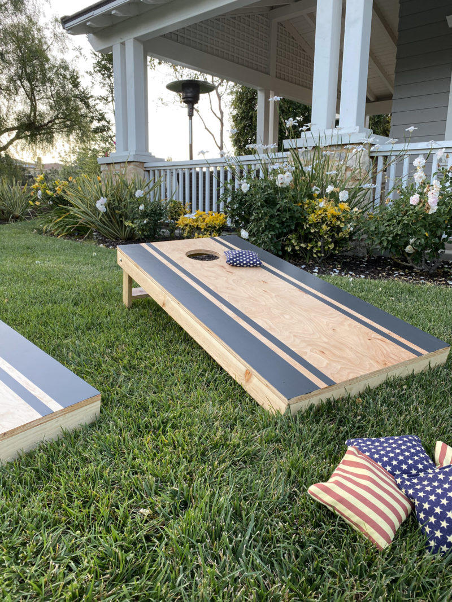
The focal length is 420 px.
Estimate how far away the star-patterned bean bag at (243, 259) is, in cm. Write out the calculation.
Edges: (225, 259), (260, 259)
Real size ≈ 22.0 cm
Size in pixels = 260 − 225 = 35 px
Distance from the camera = focal length × real size / size in pixels = 420 × 22.0 / 35 = 264.0 cm
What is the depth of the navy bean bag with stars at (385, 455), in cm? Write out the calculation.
Edges: (345, 443), (435, 467)
Real size ≈ 28.2 cm
Size in pixels = √((435 − 345)² + (467 − 443)²) = 93 px
Distance from the camera = focal length × real size / size in pixels = 420 × 28.2 / 93 = 127.4 cm
